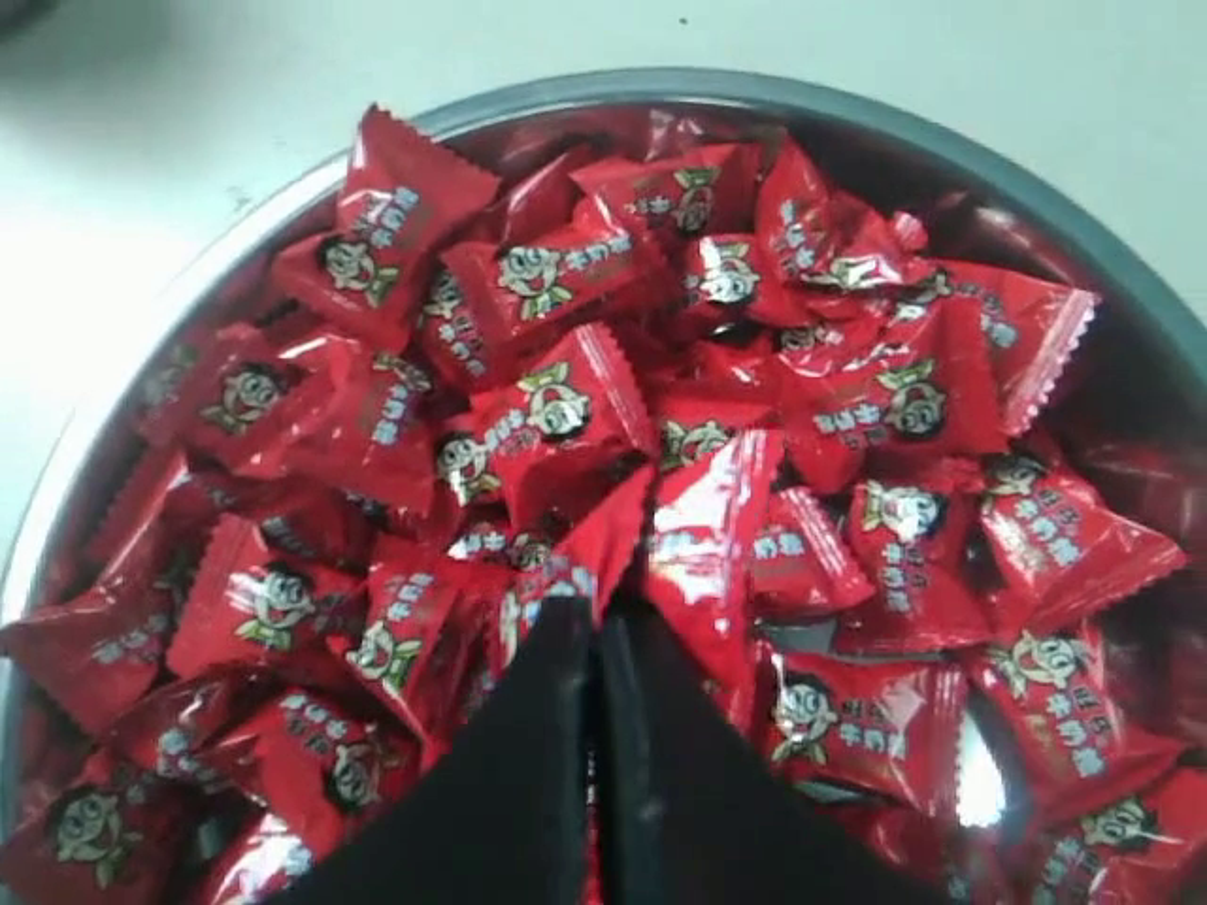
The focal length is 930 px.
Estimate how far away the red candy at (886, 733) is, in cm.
17.4
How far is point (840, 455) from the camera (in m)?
0.183
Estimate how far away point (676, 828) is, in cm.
6.8
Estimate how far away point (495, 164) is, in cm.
20.4
